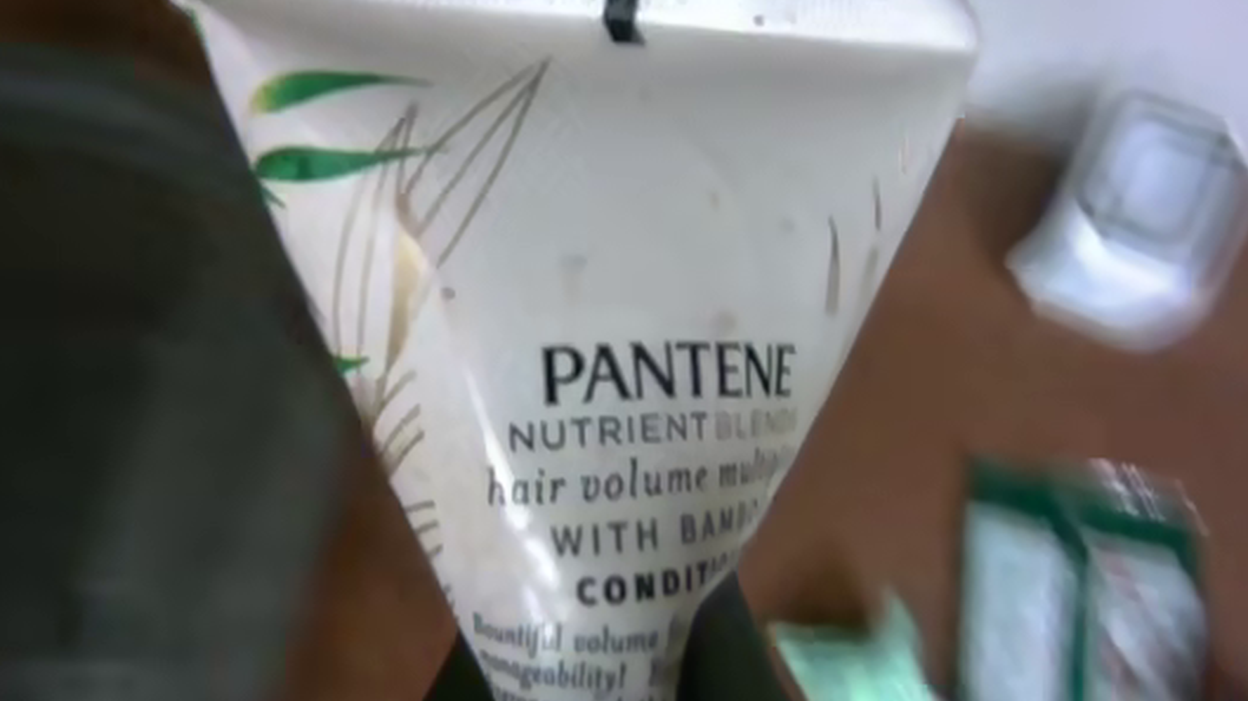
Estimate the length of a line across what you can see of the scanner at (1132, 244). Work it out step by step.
Real size ≈ 15.7 cm
Edge pixels: (1082, 332), (1206, 115)
Size in the image = √((1206 - 1082)² + (332 - 115)²) = 250 px
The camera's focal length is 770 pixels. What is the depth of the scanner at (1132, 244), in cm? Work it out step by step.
Depth = focal length · real size / size in the image = 770 · 15.7 / 250 = 48.4 cm
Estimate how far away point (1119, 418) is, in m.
0.515
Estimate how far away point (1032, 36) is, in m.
0.490
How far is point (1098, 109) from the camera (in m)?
0.524
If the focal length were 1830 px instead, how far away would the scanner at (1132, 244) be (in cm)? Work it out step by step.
Depth = focal length · real size / size in the image = 1830 · 15.7 / 250 = 114.9 cm
